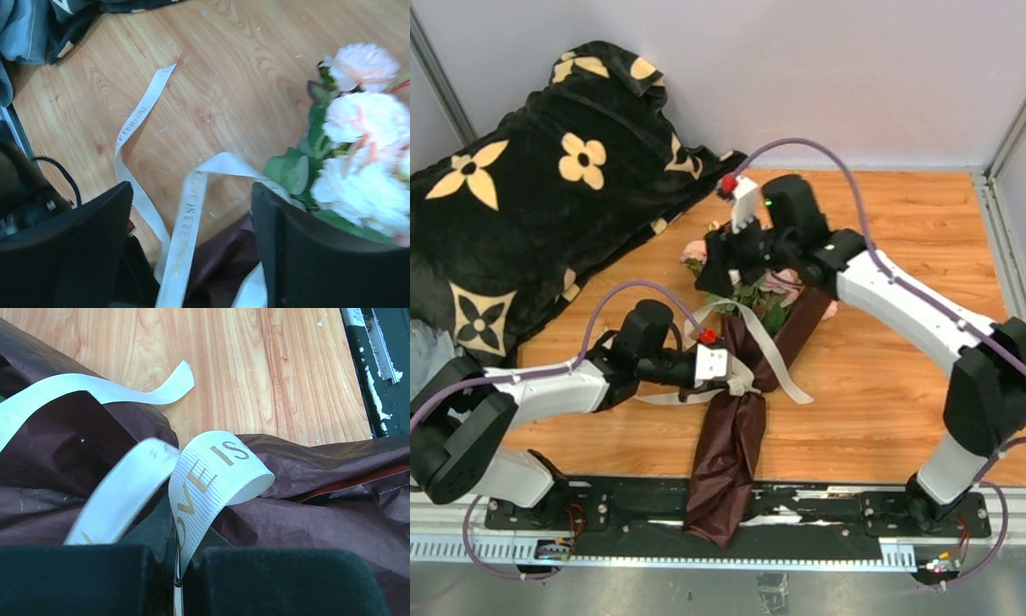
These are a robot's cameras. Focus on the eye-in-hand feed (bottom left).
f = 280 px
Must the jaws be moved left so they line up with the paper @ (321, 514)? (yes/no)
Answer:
No.
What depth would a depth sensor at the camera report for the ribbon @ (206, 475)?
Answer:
8 cm.
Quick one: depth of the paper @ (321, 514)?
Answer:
14 cm.
